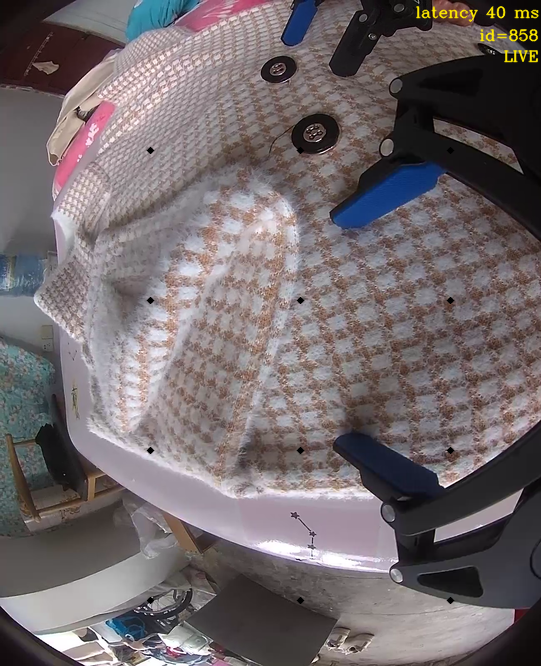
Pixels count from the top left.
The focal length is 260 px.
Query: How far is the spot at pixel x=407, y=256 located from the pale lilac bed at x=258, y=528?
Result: approximately 18.7 cm
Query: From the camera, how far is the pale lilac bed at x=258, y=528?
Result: approximately 14.0 cm
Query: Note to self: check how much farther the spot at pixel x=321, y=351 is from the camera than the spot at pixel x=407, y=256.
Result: approximately 2.2 cm
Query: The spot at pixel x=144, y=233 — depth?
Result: approximately 15.1 cm
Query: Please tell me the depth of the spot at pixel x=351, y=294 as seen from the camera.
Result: approximately 10.6 cm
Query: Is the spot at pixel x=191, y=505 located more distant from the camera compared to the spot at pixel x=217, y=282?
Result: yes
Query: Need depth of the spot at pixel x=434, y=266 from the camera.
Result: approximately 8.6 cm
